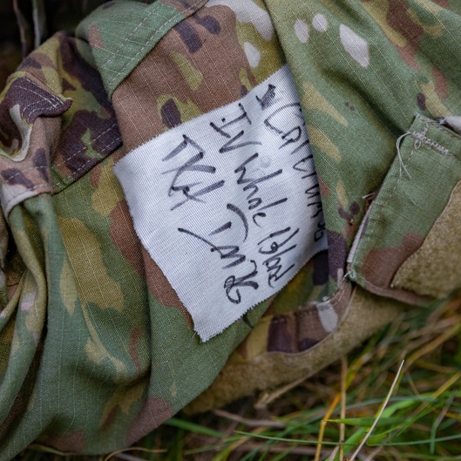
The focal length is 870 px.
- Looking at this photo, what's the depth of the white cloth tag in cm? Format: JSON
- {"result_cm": 38.8}
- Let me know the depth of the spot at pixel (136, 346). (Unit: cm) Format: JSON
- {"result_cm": 39.1}
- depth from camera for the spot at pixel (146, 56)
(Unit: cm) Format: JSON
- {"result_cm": 38.2}
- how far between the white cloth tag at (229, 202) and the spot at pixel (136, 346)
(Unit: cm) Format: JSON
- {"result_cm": 7.7}
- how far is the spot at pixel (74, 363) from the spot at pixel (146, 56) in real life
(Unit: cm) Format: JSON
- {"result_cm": 13.6}
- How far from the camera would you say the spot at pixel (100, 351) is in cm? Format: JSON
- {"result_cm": 37.4}
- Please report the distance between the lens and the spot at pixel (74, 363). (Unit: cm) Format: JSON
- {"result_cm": 37.0}
